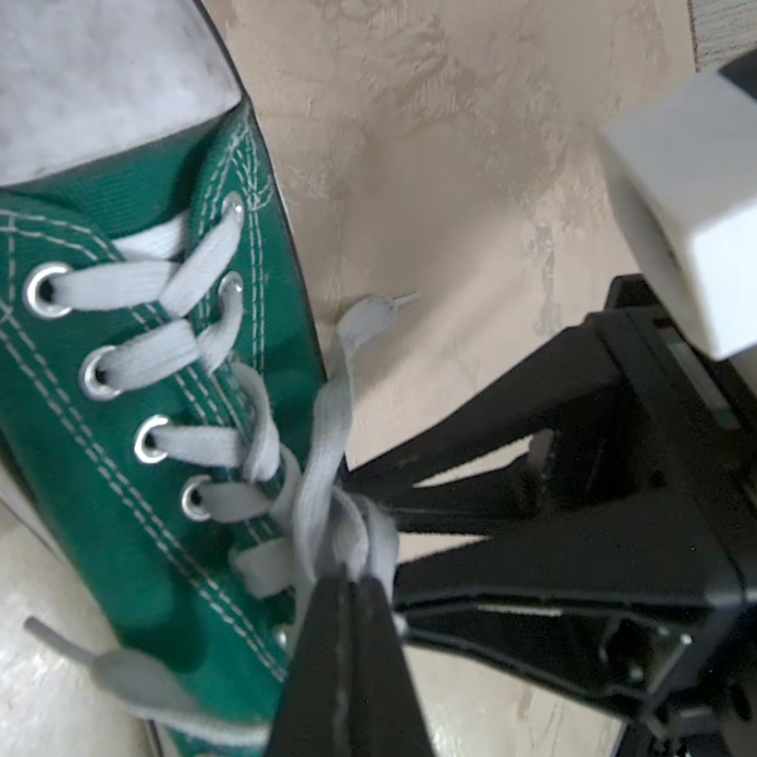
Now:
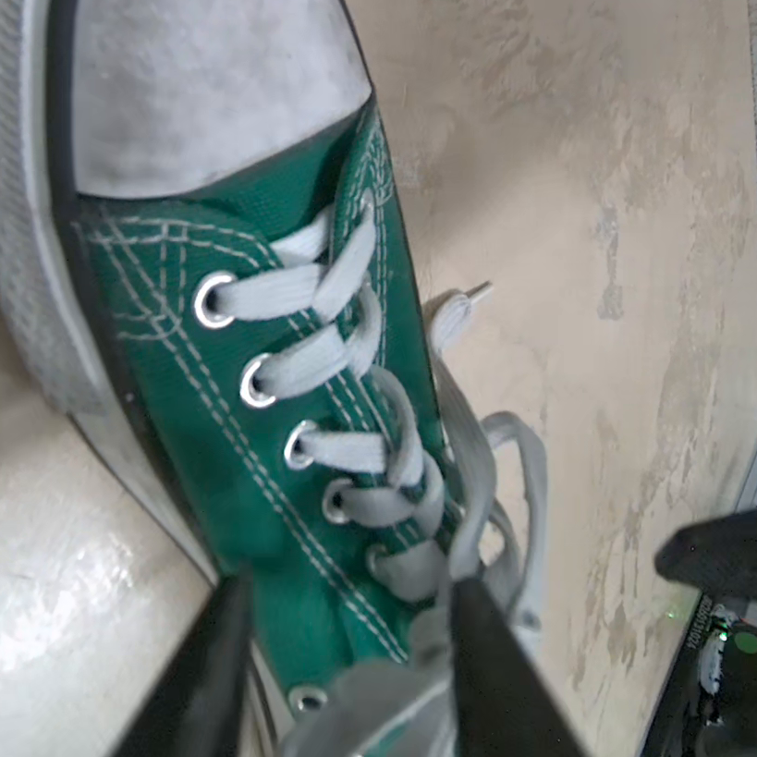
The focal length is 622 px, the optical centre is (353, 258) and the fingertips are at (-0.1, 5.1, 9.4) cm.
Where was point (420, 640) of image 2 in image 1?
[283, 642]
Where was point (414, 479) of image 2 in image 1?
[268, 473]
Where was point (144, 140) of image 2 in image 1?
out of view
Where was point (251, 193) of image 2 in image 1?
[91, 190]
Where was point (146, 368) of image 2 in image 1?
out of view
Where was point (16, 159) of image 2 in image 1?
out of view
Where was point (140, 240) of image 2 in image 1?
out of view
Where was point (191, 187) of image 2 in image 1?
[19, 180]
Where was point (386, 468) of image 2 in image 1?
[240, 462]
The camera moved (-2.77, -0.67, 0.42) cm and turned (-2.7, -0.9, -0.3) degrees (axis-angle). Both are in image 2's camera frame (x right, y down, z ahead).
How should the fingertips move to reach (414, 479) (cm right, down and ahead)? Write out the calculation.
In image 1: (268, 473)
Lens distortion: small
Without the rotation = (268, 473) rotated by (2.7, 0.9, 0.3) degrees = (278, 440)
Parallax in x = 278 - 414 = -136 px
Pixels from centre = 278 - 353 = -75 px
Depth = (focal length · move right - pixels from centre · move ahead) / parallax = (622 · (-2.77) - (-75) · 0.42) / (-136) = (-1722.94 - (-31.5)) / (-136) = -1691.44 / (-136) = 12.4 cm
Right of the camera ≈ 1.2 cm
Down from the camera ≈ 4.1 cm
From the fingertips = (right, down, depth) - fingertips = (1.2, 4.1, 12.4) - (-0.1, 5.1, 9.4) = (1.3, -1.0, 3.0) cm
Is that point where the fingertips would close? no
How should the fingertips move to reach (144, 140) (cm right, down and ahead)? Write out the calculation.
In image 1: out of view, so can't triangulate
Depth by eye ≈ 9.3 cm
Right of the camera ≈ -3.1 cm
Down from the camera ≈ -1.6 cm
From the fingertips = (right, down, depth) - fingertips = (-3.1, -1.6, 9.3) - (-0.1, 5.1, 9.4) = (-3.0, -6.7, -0.1) cm
Is that point where the fingertips would close? no
